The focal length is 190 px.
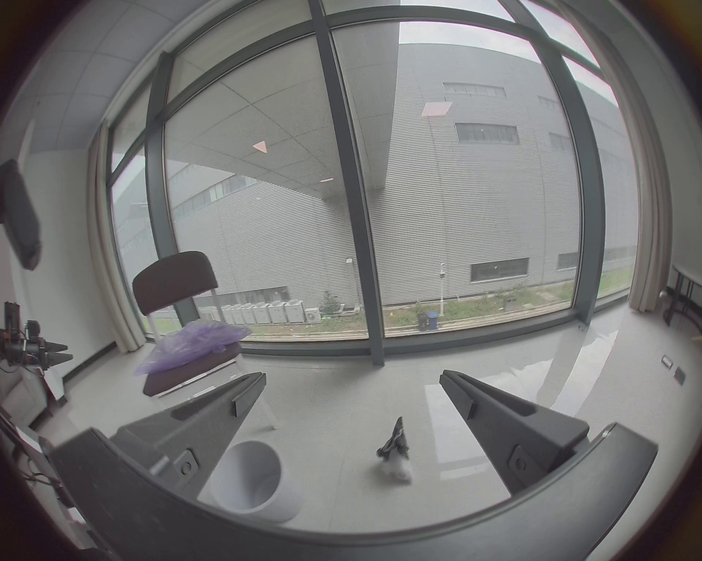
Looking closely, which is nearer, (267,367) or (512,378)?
(512,378)

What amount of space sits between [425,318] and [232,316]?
4.320 feet

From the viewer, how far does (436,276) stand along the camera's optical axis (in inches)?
36.27

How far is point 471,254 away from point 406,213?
0.389m

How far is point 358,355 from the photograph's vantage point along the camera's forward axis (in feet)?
3.559

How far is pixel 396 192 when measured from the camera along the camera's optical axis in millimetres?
827

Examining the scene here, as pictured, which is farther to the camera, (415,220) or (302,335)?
(302,335)

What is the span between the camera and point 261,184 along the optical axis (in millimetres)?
942

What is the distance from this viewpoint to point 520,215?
0.726 meters

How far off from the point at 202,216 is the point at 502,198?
1.799m

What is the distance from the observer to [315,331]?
1.175m

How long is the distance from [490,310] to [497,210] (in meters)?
0.540

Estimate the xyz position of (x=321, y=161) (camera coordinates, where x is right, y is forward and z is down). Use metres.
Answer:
(-0.140, 0.855, -0.599)

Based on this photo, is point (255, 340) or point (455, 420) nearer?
point (455, 420)

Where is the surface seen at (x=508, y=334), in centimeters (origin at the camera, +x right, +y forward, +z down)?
(92.2, 88.6, 31.0)

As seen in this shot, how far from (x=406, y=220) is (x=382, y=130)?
44.2 cm

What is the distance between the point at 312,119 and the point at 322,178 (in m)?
0.306

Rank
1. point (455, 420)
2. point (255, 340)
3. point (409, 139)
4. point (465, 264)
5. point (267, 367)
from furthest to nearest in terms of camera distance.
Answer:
point (255, 340), point (267, 367), point (465, 264), point (409, 139), point (455, 420)

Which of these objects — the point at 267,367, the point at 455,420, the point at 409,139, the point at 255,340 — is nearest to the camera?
the point at 455,420

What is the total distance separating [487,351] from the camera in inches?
33.88

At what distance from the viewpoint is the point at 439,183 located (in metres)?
0.770

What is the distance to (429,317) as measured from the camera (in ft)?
3.280

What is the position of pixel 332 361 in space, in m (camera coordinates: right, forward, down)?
(-0.106, 1.085, 0.475)
